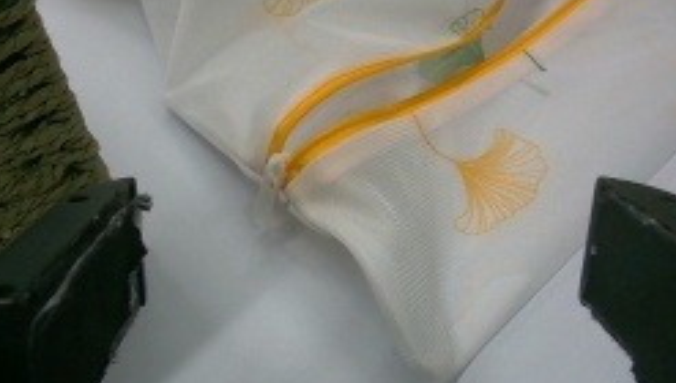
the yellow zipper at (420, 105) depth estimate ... 9.4 in.
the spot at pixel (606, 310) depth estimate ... 3.6 in.
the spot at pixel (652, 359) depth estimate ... 3.2 in.
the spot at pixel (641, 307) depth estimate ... 3.3 in.
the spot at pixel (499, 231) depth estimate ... 8.3 in.
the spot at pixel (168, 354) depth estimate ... 7.0 in.
